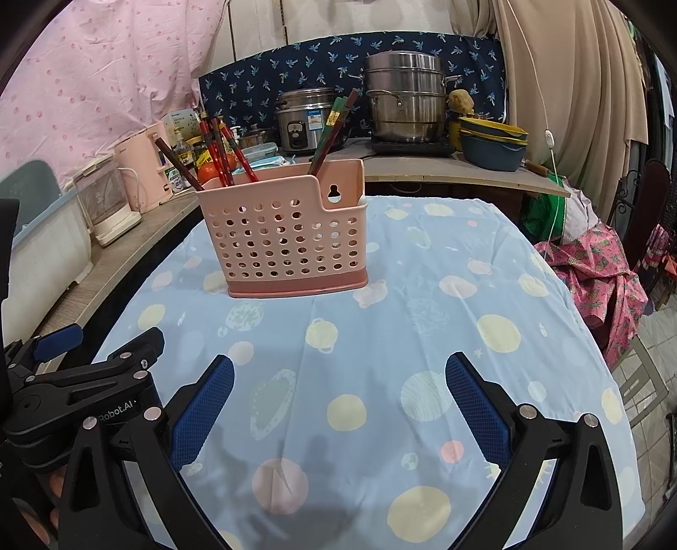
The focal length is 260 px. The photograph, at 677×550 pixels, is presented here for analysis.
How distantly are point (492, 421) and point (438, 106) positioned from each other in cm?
90.9

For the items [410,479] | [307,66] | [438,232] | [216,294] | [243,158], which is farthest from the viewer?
[307,66]

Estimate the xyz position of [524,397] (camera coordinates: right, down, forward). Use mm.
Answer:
(172, 105, 184)

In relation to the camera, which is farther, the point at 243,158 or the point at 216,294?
the point at 216,294

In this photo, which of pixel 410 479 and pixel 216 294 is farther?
pixel 216 294

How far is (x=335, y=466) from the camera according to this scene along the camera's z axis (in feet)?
0.551

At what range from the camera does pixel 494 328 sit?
0.823ft

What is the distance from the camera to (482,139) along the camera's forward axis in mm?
597

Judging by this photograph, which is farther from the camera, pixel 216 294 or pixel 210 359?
pixel 216 294

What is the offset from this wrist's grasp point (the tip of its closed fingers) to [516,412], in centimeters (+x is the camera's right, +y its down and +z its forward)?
(5.2, 0.2, -7.0)

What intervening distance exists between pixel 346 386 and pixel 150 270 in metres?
0.489

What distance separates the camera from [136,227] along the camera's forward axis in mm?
514

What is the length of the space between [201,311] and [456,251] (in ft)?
1.236

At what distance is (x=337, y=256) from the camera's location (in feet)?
0.998

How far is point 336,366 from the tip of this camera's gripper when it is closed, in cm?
11.9

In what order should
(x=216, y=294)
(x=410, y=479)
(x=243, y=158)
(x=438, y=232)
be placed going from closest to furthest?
(x=410, y=479)
(x=243, y=158)
(x=216, y=294)
(x=438, y=232)

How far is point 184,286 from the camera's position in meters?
0.353

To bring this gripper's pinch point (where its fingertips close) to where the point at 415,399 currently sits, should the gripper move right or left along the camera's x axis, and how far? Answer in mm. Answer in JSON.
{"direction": "right", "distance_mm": 64}

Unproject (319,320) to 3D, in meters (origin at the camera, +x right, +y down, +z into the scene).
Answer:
(-0.023, 0.039, 0.287)

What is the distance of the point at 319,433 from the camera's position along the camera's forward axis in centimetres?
19.1

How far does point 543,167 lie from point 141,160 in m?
1.261

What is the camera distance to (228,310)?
1.018 ft

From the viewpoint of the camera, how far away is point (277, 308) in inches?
12.10

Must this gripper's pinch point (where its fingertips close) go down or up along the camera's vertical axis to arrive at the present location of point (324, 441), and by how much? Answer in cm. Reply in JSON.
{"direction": "down", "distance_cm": 9.0}

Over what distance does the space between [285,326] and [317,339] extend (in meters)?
0.042

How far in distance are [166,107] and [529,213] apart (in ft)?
5.120

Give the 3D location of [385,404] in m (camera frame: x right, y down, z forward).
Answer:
(0.039, 0.102, 0.206)
